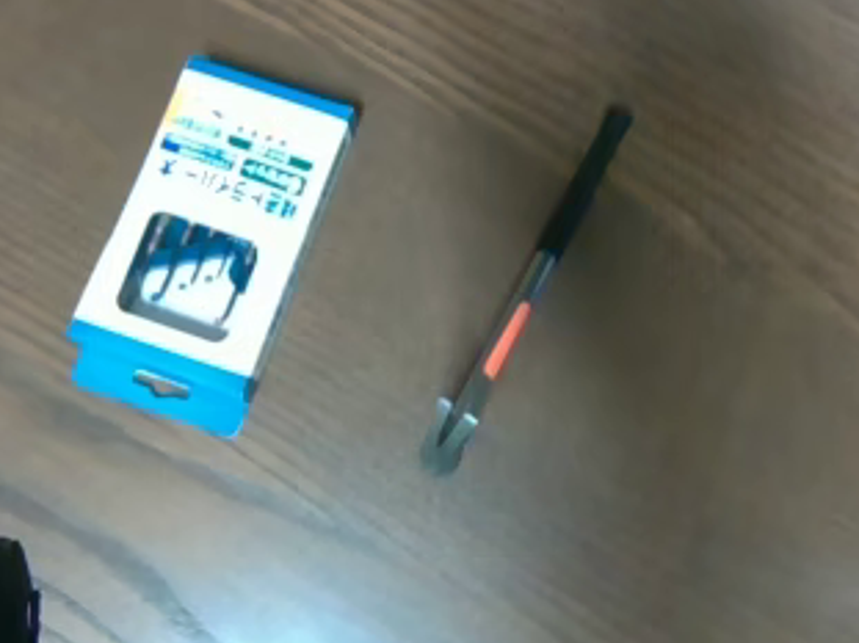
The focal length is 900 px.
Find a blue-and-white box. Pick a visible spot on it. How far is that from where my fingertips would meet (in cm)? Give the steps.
Where the fingertips would meet: at (470, 577), depth ≈ 9.5 cm
Blue-and-white box: at (189, 288), depth ≈ 37.8 cm
Forward = object depth − fingertip depth = 37.8 − 9.5 = 28.3 cm
Right of the fingertips ≈ -12.1 cm
Down from the fingertips ≈ -2.2 cm
Distance = √(forward² + right² + down²) = √(28.3² + (-12.1)² + (-2.2)²) = 30.9 cm
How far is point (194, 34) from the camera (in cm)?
42.1
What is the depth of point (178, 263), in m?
0.38
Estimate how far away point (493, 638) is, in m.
0.37
